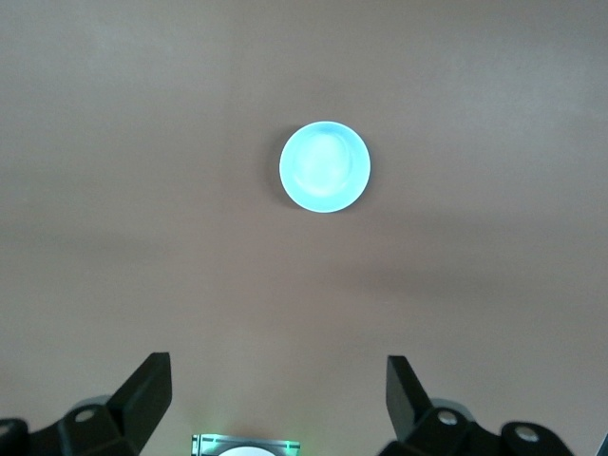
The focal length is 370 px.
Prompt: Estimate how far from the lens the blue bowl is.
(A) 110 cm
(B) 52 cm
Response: B

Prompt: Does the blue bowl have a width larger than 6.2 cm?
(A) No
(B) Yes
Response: B

